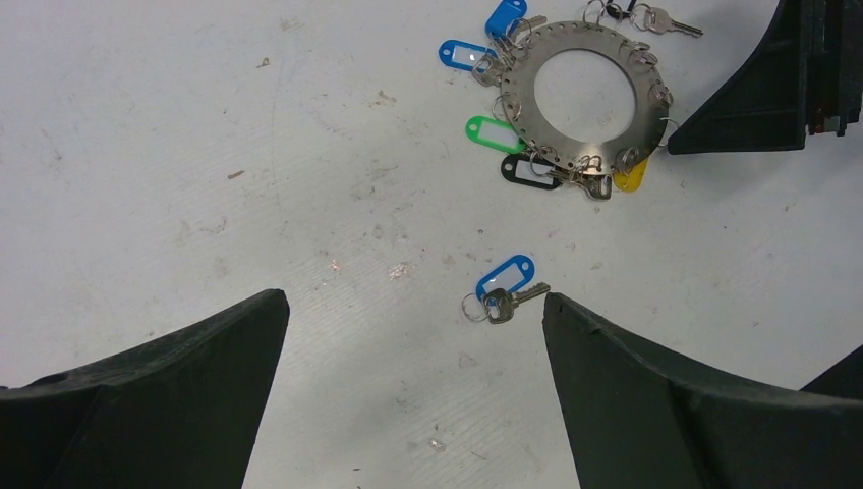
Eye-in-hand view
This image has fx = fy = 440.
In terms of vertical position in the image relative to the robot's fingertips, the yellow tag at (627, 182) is further up.
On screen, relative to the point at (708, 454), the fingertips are higher.
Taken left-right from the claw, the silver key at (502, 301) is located 2.2 inches right.
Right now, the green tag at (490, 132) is 9.0 inches from the gripper tips.
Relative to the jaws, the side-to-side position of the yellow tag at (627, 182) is 6.3 inches right.
